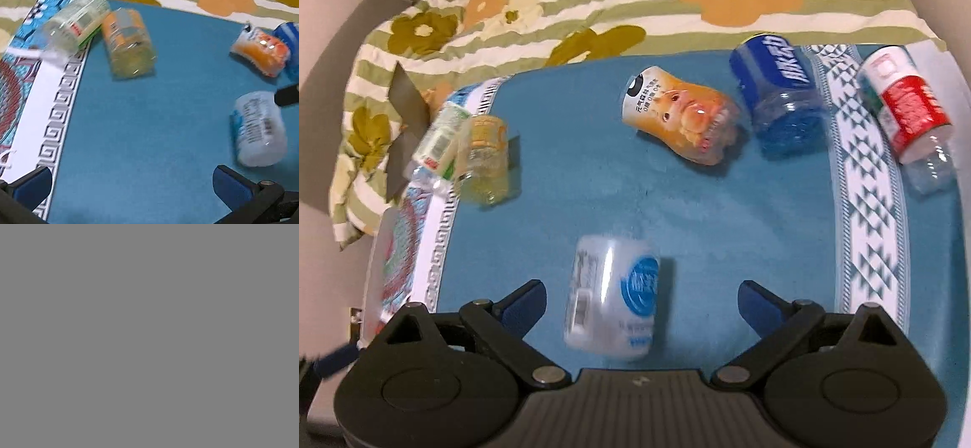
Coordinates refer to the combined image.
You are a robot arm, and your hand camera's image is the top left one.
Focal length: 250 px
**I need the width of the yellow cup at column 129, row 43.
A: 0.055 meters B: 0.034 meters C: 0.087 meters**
A

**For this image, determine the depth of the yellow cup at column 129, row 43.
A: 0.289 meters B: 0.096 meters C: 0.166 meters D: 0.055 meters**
A

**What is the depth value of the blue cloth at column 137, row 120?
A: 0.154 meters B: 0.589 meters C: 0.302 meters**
C

